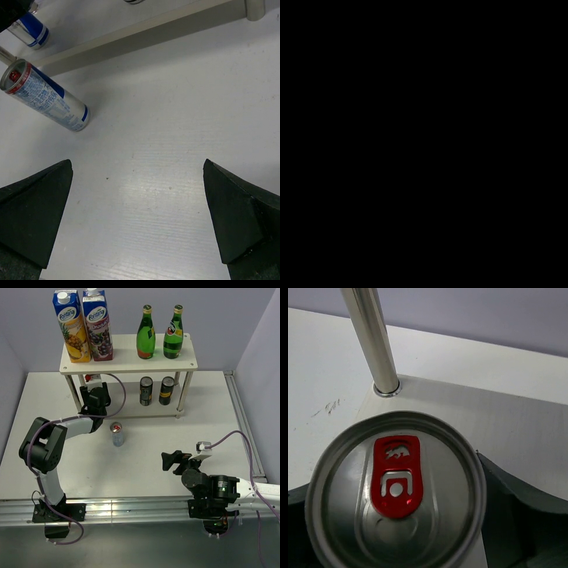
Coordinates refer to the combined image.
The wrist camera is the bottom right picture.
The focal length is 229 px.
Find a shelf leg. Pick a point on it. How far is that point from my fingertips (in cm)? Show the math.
Where the fingertips would meet: pixel (425, 456), depth ≈ 14.9 cm
Shelf leg: pixel (371, 340), depth ≈ 18.6 cm
Forward = object depth - fingertip depth = 18.6 - 14.9 = 3.7 cm
Right of the fingertips ≈ -4.6 cm
Down from the fingertips ≈ -9.0 cm
Straight-line distance = √(forward² + right² + down²) = √(3.7² + (-4.6)² + (-9.0)²) = 10.8 cm
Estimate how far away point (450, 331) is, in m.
0.36
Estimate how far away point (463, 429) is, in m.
0.23
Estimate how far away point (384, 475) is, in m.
0.08
